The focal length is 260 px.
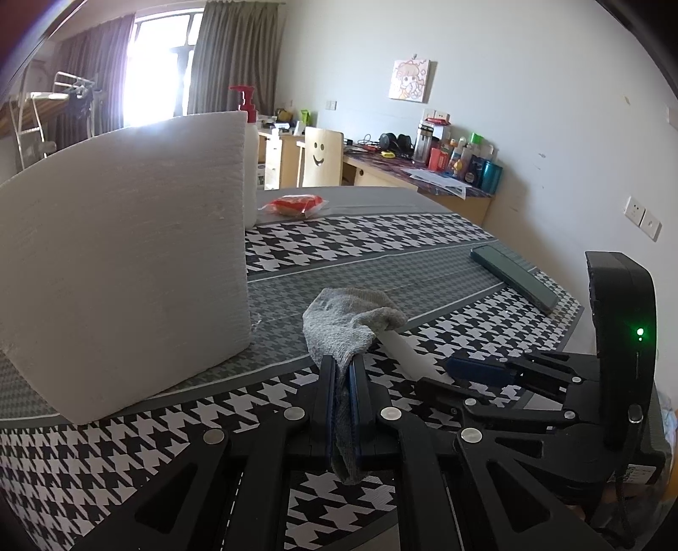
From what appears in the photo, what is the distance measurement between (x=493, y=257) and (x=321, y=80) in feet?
8.19

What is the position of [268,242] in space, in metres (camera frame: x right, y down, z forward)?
(-0.091, -0.066, 0.317)

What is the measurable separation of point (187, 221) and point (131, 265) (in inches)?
1.36

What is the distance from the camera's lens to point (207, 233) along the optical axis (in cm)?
11.4

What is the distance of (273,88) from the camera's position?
104.83 inches

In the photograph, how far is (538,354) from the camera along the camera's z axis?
15.6 cm

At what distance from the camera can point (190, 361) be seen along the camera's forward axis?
0.488ft

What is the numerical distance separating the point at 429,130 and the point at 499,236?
2.005 ft

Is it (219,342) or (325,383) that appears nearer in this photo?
(325,383)

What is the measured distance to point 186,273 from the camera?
0.383 feet

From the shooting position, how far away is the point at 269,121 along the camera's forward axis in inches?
89.51

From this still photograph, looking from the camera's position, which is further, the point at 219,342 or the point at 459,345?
the point at 459,345

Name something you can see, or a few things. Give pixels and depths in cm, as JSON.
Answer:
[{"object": "big white foam block", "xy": [123, 271], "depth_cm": 8.9}, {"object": "grey sock", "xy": [351, 318], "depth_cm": 16.2}]

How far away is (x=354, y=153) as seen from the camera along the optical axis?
1.06 meters

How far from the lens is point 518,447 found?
8.2 cm

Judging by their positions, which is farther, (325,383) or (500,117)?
(500,117)

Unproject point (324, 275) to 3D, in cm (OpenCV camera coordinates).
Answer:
(-1.8, -2.1, 27.7)

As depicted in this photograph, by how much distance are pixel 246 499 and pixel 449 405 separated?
134 mm
